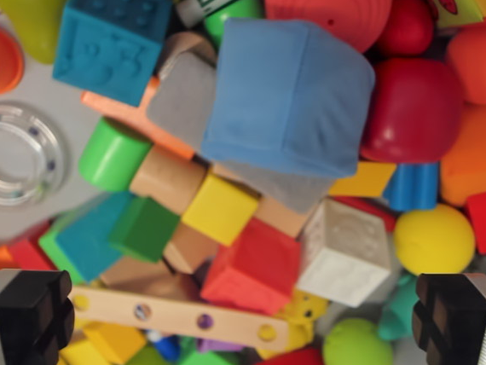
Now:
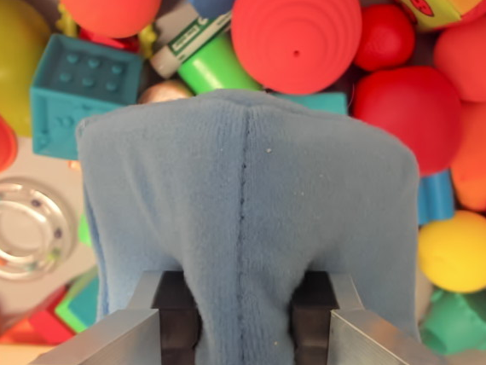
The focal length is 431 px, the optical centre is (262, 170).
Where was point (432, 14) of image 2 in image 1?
[456, 12]
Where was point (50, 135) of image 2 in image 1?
[73, 61]
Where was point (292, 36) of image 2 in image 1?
[328, 5]
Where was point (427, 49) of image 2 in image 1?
[439, 48]
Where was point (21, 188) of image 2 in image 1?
[22, 112]
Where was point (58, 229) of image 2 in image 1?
[52, 161]
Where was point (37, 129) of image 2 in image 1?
[62, 52]
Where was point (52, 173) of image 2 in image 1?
[55, 104]
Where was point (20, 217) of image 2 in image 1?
[14, 143]
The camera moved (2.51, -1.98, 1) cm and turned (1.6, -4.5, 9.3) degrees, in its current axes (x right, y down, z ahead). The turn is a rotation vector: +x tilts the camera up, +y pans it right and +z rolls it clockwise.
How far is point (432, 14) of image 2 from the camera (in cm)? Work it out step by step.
Match in image 1: (456, 12)
Lens distortion: small
Without the rotation = (456, 12) rotated by (-1.6, 4.5, -9.3) degrees = (467, -13)
Shift in x = 467 - 432 = 35 px
Pixels from centre = 467 - 262 = 205 px
Depth = (focal length * move right - pixels from centre * move ahead) / shift = (431 * 2.51 - 205 * 1) / 35 = (1081.81 - 205) / 35 = 876.81 / 35 = 25.1 cm
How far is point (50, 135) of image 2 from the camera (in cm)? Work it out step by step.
Match in image 1: (73, 61)
Lens distortion: small
Without the rotation = (73, 61) rotated by (-1.6, 4.5, -9.3) degrees = (99, 105)
Shift in x = 99 - 50 = 49 px
Pixels from centre = 99 - 262 = -163 px
Depth = (focal length * move right - pixels from centre * move ahead) / shift = (431 * 2.51 - (-163) * 1) / 49 = (1081.81 - (-163)) / 49 = 1244.81 / 49 = 25.4 cm
